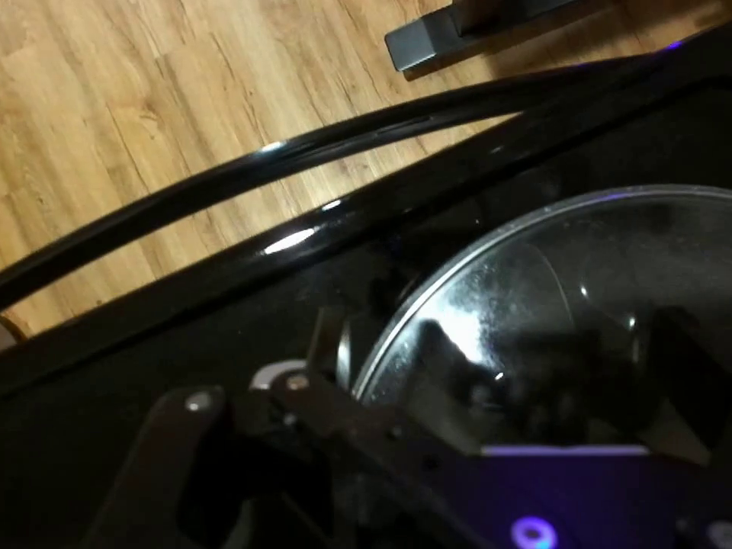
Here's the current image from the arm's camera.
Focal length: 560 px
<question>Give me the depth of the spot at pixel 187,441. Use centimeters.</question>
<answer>Approximately 9.7 cm.</answer>
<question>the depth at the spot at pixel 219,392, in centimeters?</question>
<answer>Approximately 11.4 cm.</answer>
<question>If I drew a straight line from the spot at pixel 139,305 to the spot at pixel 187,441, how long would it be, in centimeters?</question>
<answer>Approximately 23.4 cm.</answer>
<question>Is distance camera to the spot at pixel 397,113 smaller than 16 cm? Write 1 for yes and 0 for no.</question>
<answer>0</answer>
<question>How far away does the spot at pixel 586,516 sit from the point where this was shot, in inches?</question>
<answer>Approximately 3.2 in.</answer>
